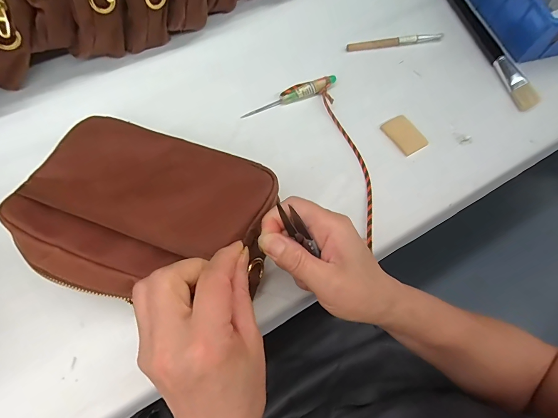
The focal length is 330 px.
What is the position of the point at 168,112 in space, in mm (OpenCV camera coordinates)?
(-123, -108, 384)

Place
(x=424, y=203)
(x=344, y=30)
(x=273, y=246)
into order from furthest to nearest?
(x=344, y=30) → (x=424, y=203) → (x=273, y=246)

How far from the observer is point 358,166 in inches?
13.76

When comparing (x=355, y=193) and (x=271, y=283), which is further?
(x=355, y=193)

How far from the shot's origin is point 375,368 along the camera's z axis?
15.06 inches

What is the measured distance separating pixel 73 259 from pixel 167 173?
0.295ft

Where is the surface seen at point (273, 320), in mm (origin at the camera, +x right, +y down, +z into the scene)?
(-5, 98, 291)

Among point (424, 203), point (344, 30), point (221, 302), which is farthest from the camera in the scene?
point (344, 30)

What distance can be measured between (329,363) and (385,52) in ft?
1.339

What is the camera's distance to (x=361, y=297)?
22.9cm

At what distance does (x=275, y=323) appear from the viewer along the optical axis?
29.2 centimetres

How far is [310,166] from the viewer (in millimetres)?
351

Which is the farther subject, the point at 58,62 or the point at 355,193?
the point at 58,62

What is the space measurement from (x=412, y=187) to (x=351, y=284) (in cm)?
16.4

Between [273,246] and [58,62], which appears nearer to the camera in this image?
[273,246]

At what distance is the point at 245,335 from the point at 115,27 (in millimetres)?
350

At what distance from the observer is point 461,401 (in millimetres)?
280

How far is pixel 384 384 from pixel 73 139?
39.5 cm

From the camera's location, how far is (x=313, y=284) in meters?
0.233

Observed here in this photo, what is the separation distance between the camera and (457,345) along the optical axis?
26.9 centimetres

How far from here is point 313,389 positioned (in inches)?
16.26

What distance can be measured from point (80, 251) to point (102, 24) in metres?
0.250

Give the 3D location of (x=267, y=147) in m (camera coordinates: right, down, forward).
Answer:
(-0.012, -0.065, 0.362)
